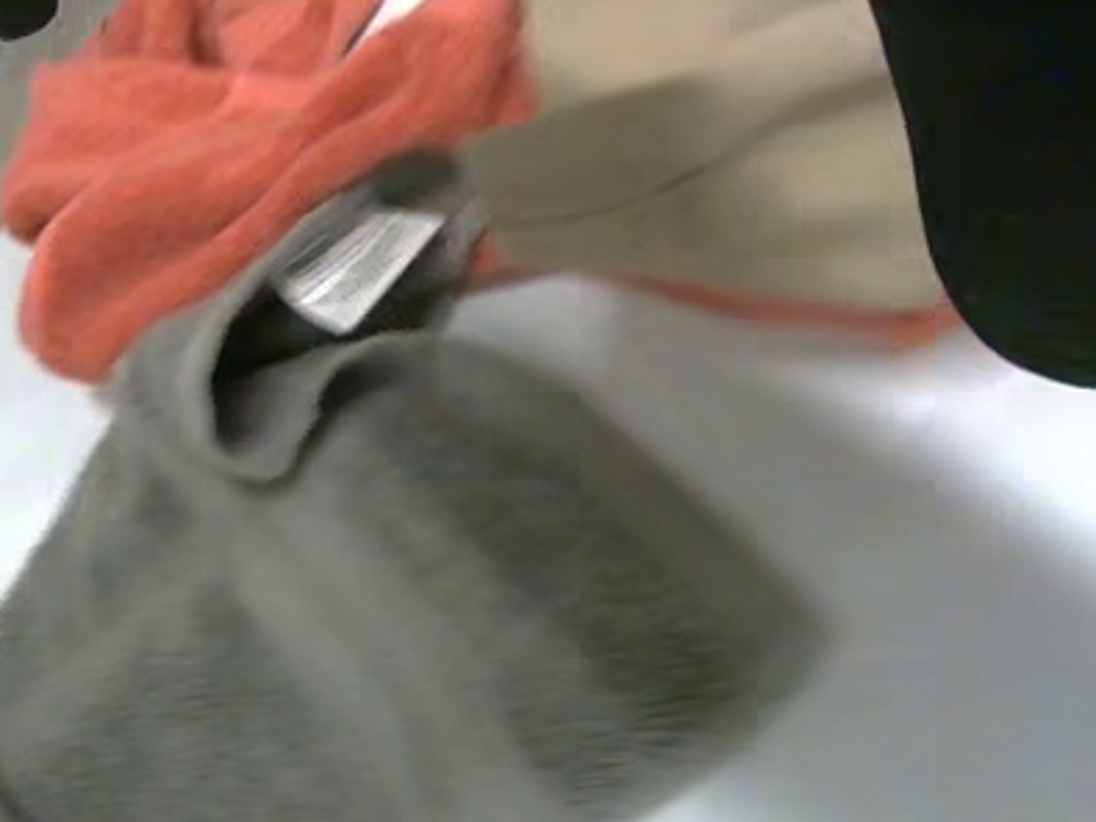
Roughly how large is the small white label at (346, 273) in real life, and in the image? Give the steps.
True size ≈ 4.8 cm
Edge pixels: (305, 315), (409, 211)
Size in the image = √((409 - 305)² + (315 - 211)²) = 147 px
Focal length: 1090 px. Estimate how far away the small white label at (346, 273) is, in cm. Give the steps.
Distance from the camera = focal length · true size / size in the image = 1090 · 4.8 / 147 = 35.6 cm
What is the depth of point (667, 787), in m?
0.23
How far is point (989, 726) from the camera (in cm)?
20.8
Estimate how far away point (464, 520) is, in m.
0.28
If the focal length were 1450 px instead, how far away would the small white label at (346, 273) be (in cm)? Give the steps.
Distance from the camera = focal length · true size / size in the image = 1450 · 4.8 / 147 = 47.3 cm
